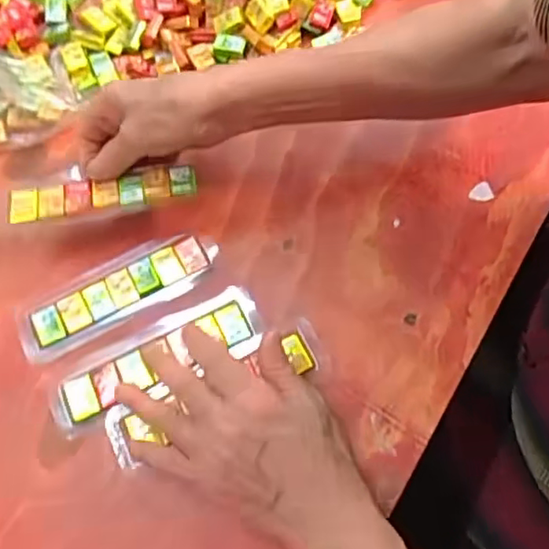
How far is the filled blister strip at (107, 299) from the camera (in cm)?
39.1
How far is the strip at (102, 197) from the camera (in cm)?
38.4
